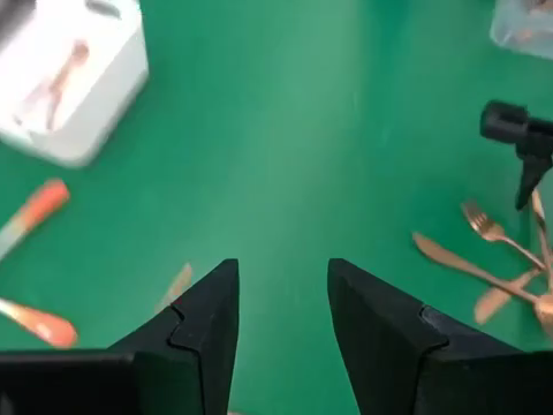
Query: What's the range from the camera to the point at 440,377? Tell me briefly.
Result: It's about 5.6cm away.
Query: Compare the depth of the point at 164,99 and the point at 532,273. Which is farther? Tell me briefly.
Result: The point at 164,99 is deeper.
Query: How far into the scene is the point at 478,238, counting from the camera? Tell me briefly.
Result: Estimated at 41.6cm.
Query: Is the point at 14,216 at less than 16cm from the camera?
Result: no
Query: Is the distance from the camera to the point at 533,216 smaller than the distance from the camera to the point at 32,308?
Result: no
